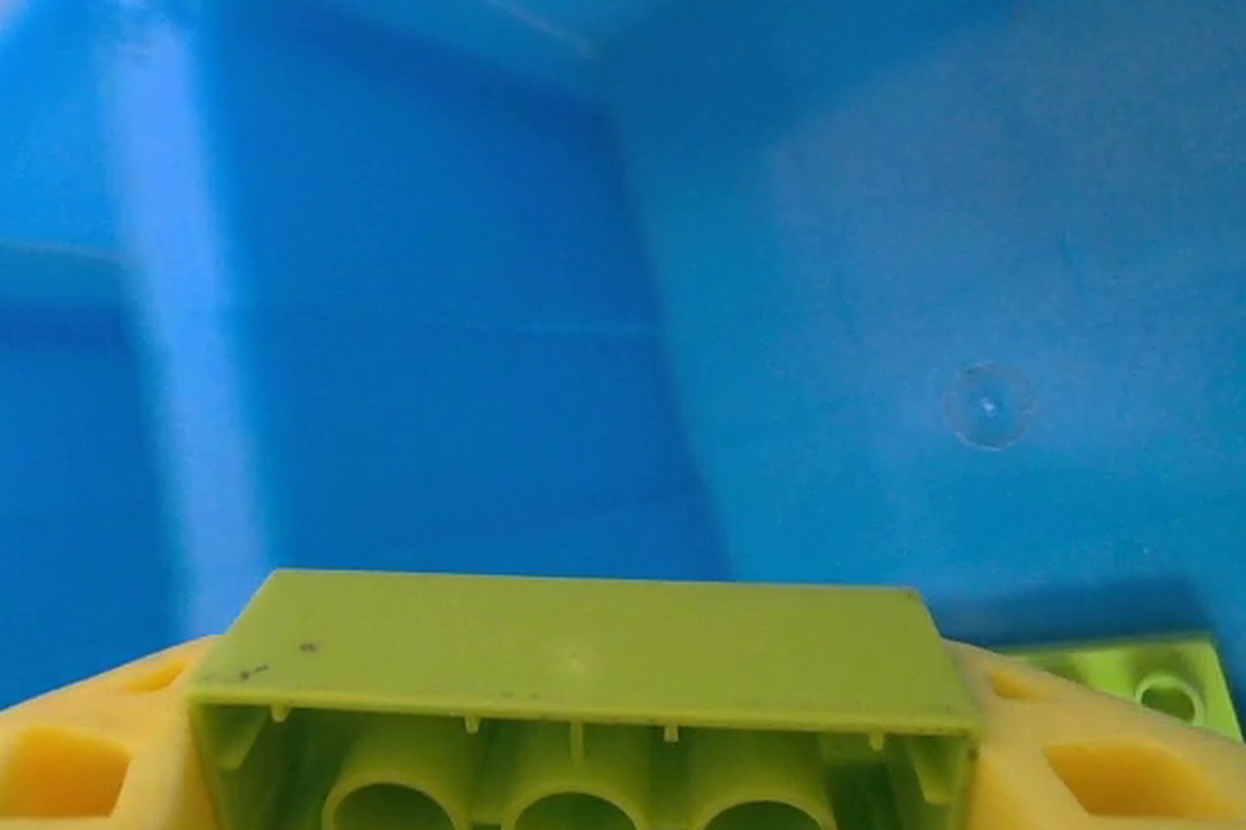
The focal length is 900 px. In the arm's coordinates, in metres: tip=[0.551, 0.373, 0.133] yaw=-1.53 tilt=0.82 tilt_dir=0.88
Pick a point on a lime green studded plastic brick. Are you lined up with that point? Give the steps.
Lime green studded plastic brick: at (585, 663)
Where the gripper would land if it went straight down: (601, 689)
Offset right in the picture ≈ 0.013 m
Offset up in the picture ≈ 0.008 m
Picture right, in the arm's axes = (cos(yaw), sin(yaw)) = (cos(-1.53), sin(-1.53)) = (0.041, -0.999)
Picture up, in the arm's axes = (-sin(yaw), cos(yaw)) = (0.999, 0.041)
Move = offset right * picture right + offset up * picture up = 0.013 * (0.041, -0.999) + 0.008 * (0.999, 0.041) = (0.009, -0.013) m
Goal = tip + move = (0.551, 0.373) + (0.009, -0.013) = (0.560, 0.360) m
Distance to move = sqrt(0.009^2 + (-0.013)^2) = 0.016 m
Lined up (within 0.02 m)? 0.016 < 0.02, so yes
